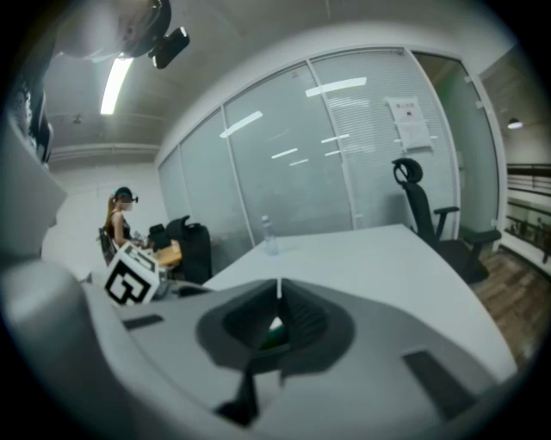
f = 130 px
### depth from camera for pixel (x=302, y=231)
122.8 centimetres

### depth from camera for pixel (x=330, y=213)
108.8 centimetres

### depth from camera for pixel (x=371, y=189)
91.2 centimetres

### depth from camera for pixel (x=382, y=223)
93.0 centimetres

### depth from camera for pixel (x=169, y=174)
195.7 centimetres

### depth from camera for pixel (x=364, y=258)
47.0 centimetres

